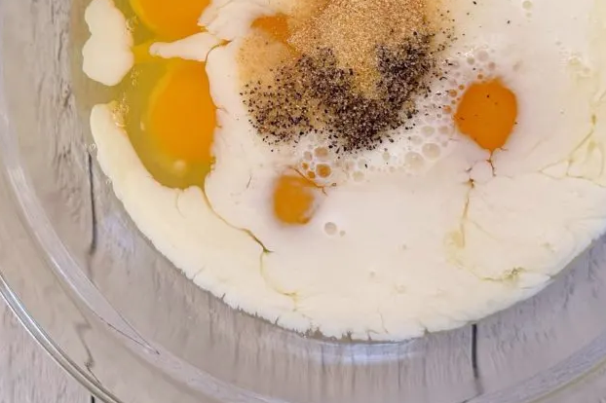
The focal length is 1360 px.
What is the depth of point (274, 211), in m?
0.486
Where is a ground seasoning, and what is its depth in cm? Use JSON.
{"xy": [344, 61], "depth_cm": 47.2}
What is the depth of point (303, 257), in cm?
48.8
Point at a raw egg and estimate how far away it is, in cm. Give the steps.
Pixel: (180, 124)
Opposite edges: (177, 185), (183, 59)
Size in pixels = sqrt((183 - 177)**2 + (185 - 59)**2) = 126 px
Physical size ~ 4.5 cm
Depth = focal length * physical size / size in pixels = 1360 * 4.5 / 126 = 48.6 cm
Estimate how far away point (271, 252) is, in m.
0.490
